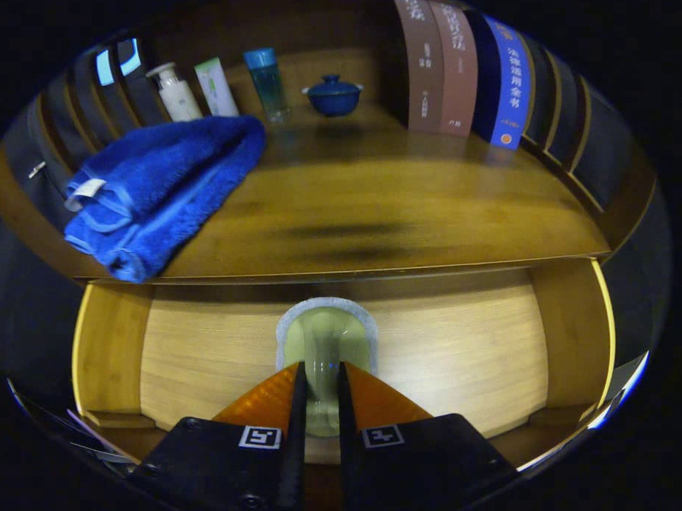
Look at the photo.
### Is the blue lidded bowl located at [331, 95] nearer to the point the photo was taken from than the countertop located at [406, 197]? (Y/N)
N

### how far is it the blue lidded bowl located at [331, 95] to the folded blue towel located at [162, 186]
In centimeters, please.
20.8

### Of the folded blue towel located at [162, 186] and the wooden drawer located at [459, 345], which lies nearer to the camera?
folded blue towel

